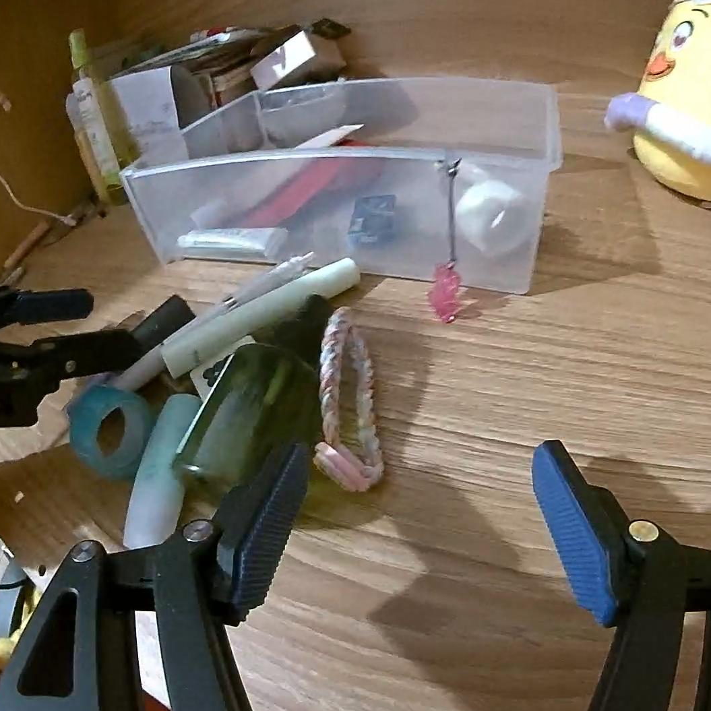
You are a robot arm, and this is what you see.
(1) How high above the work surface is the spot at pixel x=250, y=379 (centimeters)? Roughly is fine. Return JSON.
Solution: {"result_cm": 4}
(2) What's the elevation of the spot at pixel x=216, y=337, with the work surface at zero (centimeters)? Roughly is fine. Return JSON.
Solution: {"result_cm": 2}
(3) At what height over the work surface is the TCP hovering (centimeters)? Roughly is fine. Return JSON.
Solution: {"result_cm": 2}
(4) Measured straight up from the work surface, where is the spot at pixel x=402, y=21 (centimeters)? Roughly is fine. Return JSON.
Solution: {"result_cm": 12}
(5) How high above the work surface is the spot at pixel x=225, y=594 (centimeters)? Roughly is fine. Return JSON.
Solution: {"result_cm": 7}
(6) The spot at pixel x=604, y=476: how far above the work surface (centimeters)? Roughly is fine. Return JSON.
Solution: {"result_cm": 0}
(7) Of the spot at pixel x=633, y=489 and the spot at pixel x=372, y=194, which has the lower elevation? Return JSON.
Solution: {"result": "spot at pixel x=633, y=489"}
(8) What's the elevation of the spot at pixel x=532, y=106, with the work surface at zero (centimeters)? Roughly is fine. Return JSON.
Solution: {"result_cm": 6}
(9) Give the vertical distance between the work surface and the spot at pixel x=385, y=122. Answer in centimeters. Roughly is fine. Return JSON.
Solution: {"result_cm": 4}
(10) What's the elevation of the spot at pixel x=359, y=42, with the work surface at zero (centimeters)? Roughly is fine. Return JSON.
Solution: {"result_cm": 10}
